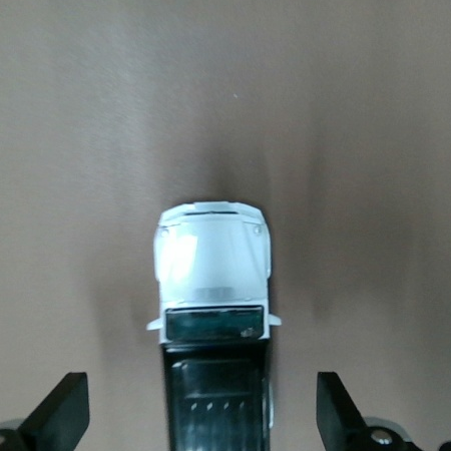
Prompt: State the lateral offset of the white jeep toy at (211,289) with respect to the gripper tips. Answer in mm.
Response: right: 4

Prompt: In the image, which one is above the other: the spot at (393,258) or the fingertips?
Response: the spot at (393,258)

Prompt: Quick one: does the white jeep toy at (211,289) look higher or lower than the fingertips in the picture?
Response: higher

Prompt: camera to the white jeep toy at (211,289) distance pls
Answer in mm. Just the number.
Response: 163

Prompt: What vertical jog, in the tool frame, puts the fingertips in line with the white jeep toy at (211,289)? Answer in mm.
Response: up: 39

